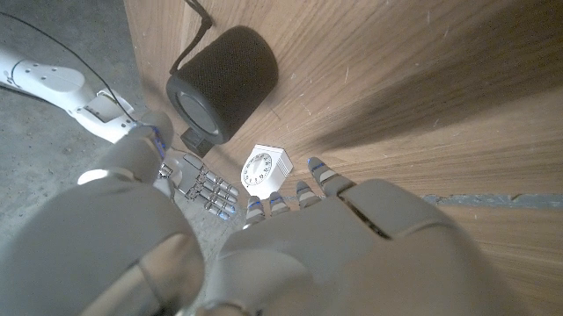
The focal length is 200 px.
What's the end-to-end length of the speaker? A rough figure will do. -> roughly 12 cm
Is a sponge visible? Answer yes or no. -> no
